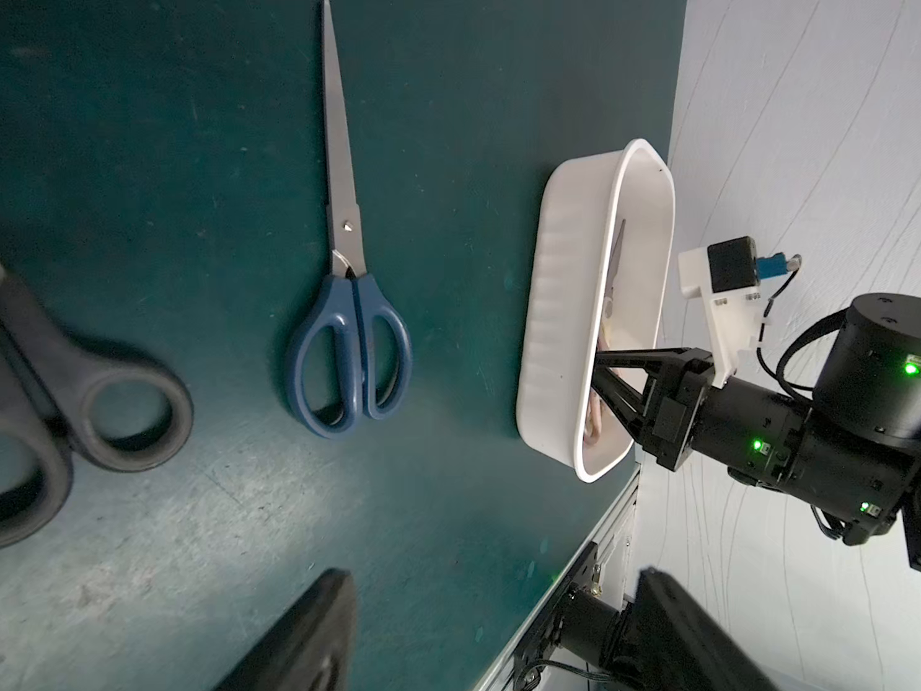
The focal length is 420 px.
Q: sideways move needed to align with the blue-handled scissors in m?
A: left: 0.066 m
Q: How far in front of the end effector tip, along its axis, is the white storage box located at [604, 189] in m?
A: ~0.241 m
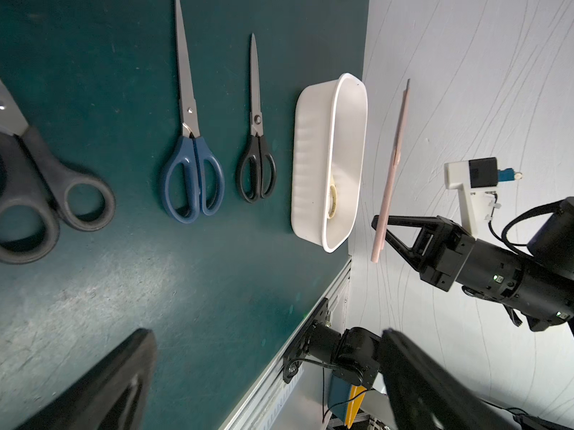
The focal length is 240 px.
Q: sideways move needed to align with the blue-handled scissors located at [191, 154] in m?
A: left: 0.065 m
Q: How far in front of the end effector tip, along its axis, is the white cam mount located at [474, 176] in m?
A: ~0.200 m
